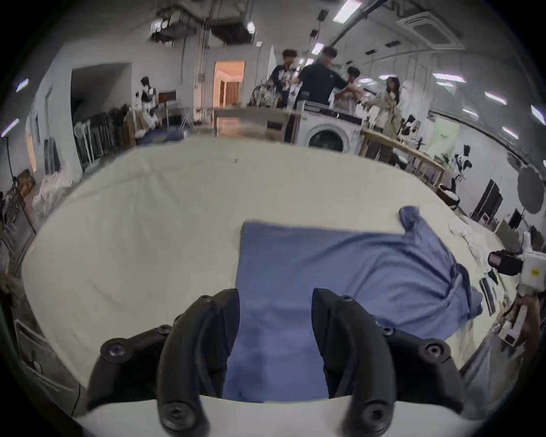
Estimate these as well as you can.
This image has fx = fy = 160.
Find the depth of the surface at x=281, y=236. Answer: The surface at x=281, y=236 sits 12.5 in from the camera.
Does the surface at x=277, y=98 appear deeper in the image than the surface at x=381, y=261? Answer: yep
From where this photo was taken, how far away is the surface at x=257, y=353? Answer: Judging by eye, the surface at x=257, y=353 is 6.3 in from the camera.
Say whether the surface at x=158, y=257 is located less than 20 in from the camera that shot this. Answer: yep
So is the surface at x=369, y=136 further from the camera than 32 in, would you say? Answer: yep
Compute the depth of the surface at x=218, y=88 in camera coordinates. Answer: The surface at x=218, y=88 sits 179.6 in from the camera.
